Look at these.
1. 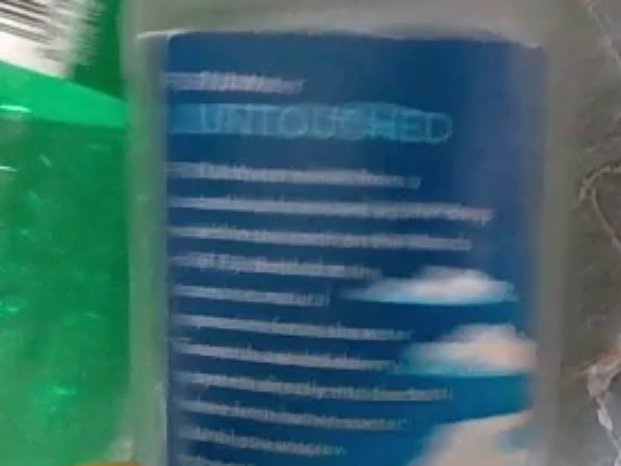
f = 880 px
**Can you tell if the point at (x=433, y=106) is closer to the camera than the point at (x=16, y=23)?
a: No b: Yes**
b

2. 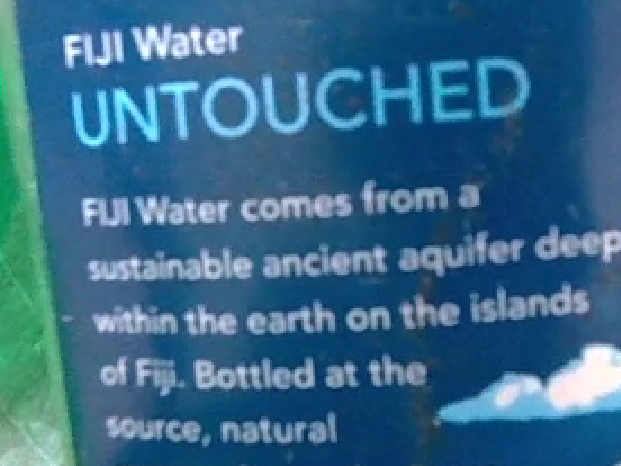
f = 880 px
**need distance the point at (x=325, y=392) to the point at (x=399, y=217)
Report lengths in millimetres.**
11 millimeters

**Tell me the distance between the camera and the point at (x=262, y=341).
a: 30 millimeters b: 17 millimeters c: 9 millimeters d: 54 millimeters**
d

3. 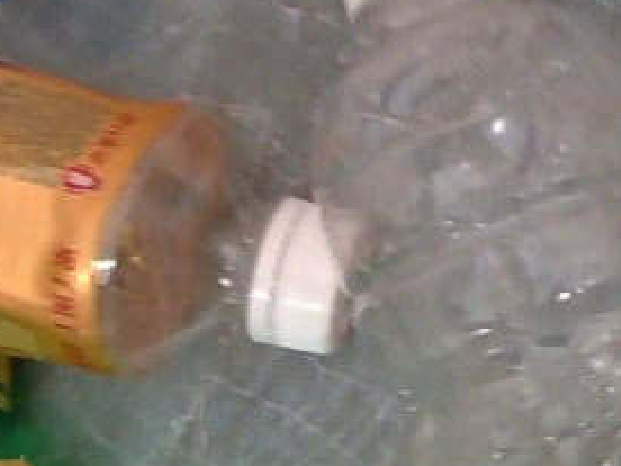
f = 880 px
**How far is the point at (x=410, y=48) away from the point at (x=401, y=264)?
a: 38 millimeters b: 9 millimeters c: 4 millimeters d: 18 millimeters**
a

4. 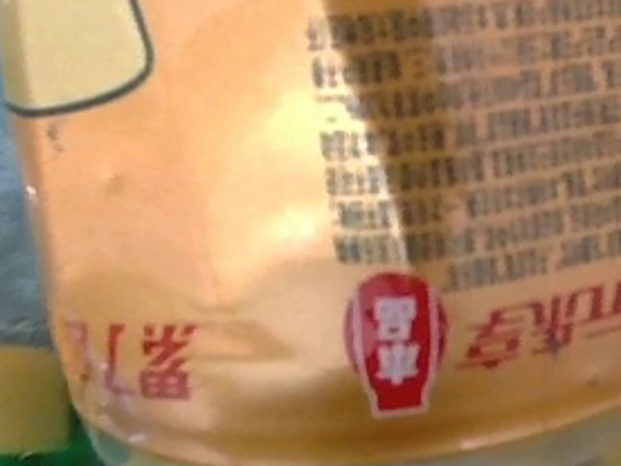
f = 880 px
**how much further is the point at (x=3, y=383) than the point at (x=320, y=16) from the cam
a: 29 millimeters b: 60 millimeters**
b

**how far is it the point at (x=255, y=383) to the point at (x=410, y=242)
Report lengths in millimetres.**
13 millimeters

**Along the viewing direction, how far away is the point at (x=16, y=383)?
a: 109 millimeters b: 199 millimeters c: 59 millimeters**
a

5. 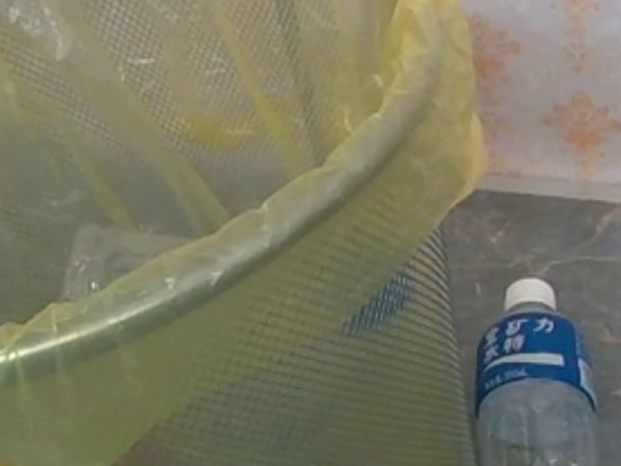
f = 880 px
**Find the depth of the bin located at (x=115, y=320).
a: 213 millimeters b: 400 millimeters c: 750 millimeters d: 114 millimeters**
a

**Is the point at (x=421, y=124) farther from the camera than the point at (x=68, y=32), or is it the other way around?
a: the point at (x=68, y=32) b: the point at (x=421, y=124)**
a

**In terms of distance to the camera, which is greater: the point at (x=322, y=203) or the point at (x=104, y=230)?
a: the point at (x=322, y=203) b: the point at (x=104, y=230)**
b

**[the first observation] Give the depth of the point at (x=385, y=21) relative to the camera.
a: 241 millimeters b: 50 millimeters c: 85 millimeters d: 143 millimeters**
c

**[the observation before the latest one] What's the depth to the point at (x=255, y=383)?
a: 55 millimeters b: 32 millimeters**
a

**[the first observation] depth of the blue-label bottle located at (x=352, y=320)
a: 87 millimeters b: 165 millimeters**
a

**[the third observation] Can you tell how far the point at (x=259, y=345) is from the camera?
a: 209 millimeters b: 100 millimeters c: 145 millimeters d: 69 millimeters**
a

